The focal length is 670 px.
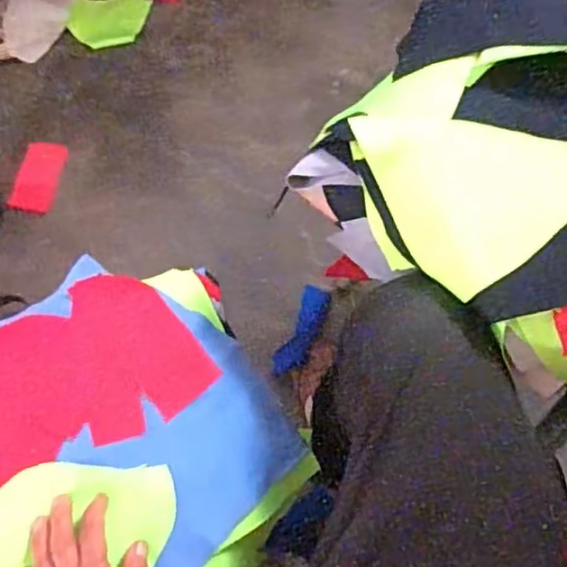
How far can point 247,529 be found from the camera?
1.913 ft

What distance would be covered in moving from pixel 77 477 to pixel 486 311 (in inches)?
14.78

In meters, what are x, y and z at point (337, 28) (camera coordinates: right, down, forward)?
(0.098, -0.460, 1.187)

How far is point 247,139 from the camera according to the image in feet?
3.56

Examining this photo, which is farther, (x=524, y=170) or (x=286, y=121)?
(x=286, y=121)

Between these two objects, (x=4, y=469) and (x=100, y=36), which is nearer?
(x=4, y=469)

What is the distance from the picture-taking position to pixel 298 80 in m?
1.12

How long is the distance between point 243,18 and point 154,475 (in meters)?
0.87

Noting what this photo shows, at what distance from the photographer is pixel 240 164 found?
1.08 m

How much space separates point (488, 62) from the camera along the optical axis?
0.53 meters

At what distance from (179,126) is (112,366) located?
58.0 cm

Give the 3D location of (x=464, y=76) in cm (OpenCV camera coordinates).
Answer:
(14.5, -16.6, 52.3)

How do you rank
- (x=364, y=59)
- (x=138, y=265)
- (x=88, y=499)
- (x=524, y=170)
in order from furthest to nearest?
(x=364, y=59)
(x=138, y=265)
(x=88, y=499)
(x=524, y=170)

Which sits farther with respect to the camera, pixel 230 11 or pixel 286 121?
pixel 230 11

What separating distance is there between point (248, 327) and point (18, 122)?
0.50m

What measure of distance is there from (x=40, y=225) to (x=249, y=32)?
0.49 meters

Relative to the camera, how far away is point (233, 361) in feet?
2.10

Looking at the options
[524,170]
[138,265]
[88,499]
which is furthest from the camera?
[138,265]

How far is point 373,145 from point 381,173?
0.02 metres

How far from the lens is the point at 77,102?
1.10 m

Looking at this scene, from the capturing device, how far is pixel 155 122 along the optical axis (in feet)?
3.61

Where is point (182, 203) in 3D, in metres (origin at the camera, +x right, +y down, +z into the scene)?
(-0.160, -0.129, 1.065)

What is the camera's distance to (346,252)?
2.011 feet
